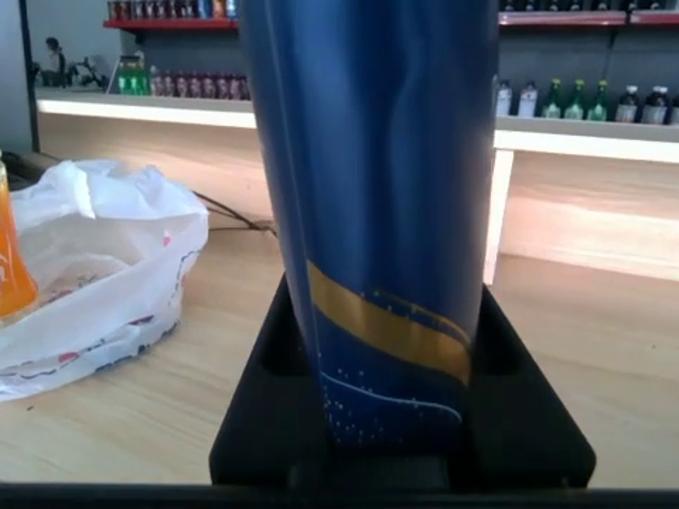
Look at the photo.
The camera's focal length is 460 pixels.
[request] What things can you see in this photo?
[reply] A blue packaged item, black gripper, plastic bag, orange bottle, shelved bottles
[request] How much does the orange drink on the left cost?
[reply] Can't tell from the photo
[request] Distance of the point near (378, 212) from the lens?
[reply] Approx. 53 millimetres
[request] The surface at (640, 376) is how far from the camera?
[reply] Approx. 363 millimetres
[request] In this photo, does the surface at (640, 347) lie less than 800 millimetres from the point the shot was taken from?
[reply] Yes
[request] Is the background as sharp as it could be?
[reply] No, the background looks a bit soft, and the small details on the shelves are hard to make out.
